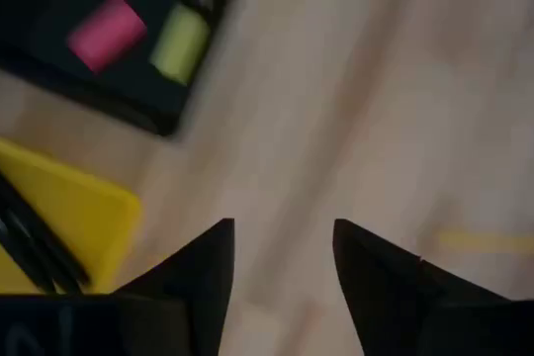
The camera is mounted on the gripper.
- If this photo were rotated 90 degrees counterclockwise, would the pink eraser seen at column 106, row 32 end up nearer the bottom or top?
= bottom
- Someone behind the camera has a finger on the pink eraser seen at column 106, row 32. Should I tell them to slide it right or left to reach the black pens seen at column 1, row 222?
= left
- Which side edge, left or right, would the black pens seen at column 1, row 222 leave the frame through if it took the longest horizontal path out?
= right
